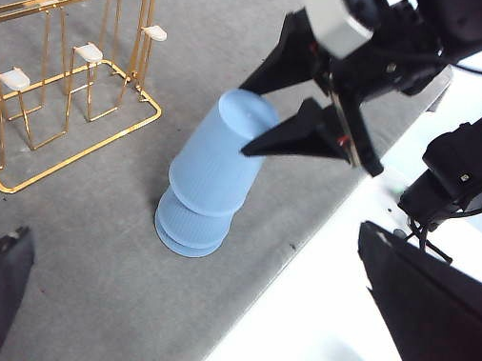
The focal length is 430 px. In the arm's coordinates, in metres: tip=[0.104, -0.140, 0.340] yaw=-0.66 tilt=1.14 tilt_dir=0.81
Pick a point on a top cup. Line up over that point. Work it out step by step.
Top cup: pixel (218, 157)
Where the gripper would land: below the image
Error right in the image ≈ 0.053 m
Error up in the image ≈ 0.175 m
Image right, in the arm's axes = (cos(yaw), sin(yaw)) = (cos(-0.66), sin(-0.66)) = (0.790, -0.613)
Image up, in the arm's axes = (-sin(yaw), cos(yaw)) = (0.613, 0.790)
Move = error right × image right + error up × image up = 0.053 × (0.790, -0.613) + 0.175 × (0.613, 0.790) = (0.149, 0.106) m
Target = tip + move = (0.104, -0.140) + (0.149, 0.106) = (0.253, -0.034) m
Distance to move = √(0.149² + 0.106²) = 0.183 m
Lined up already (within 0.02 m)? 0.183 ≥ 0.02, so no
